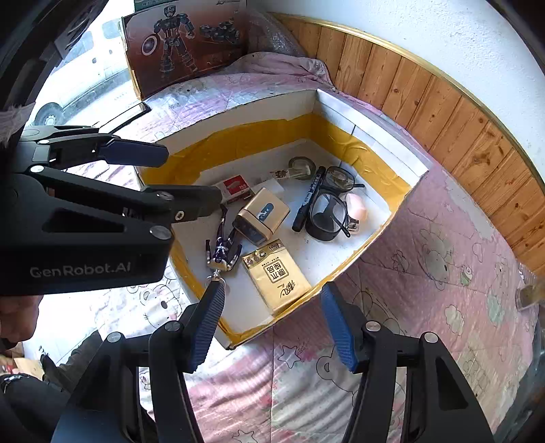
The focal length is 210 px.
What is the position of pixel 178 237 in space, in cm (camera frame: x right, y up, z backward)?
(-13.3, -0.9, -27.9)

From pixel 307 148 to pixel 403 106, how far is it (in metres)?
0.356

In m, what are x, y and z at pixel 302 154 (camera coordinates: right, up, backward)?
(0.057, 0.141, -0.367)

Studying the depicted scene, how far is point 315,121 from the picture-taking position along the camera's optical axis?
33.7 cm

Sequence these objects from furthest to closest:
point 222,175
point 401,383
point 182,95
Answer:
point 182,95 → point 222,175 → point 401,383

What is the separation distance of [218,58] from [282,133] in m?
0.563

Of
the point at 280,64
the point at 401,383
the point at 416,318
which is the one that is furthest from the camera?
the point at 280,64

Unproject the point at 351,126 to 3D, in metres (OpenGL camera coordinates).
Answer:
(0.123, 0.164, -0.283)

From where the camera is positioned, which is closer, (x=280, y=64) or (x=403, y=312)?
(x=403, y=312)

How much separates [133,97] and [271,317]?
0.809m

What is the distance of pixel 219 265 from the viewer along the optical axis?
0.829 ft

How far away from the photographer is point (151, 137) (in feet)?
1.282

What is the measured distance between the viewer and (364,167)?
0.310 metres

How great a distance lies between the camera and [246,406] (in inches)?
7.06

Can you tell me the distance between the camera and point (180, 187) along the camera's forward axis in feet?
0.305

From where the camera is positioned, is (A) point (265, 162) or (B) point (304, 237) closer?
(B) point (304, 237)

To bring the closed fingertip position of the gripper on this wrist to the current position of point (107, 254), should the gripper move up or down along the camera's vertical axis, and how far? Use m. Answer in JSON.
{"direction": "up", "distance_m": 0.029}

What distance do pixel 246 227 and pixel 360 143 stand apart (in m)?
0.219

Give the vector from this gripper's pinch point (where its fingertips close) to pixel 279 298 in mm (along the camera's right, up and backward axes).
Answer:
(6, -37, -95)

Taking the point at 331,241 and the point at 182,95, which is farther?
the point at 182,95

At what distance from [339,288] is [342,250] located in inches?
2.17

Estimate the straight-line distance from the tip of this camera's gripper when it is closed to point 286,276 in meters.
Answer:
0.110

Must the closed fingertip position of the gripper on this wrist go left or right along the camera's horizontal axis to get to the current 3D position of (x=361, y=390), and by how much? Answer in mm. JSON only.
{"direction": "right", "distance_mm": 27}

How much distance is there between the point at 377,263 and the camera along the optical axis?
0.915 feet

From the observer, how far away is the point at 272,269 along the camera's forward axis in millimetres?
239

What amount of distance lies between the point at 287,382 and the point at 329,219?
229mm

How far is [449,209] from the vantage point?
0.344 meters
